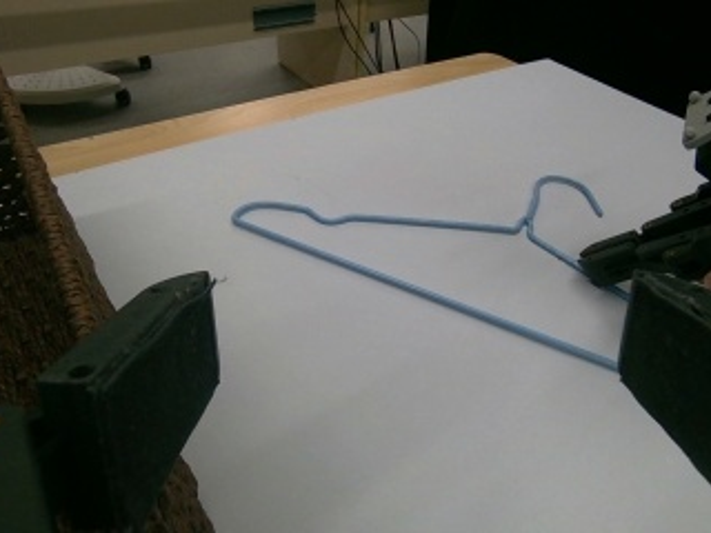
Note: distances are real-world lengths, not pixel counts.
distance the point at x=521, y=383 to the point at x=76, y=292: 22 cm
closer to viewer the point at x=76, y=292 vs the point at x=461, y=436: the point at x=76, y=292
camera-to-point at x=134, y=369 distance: 7 cm
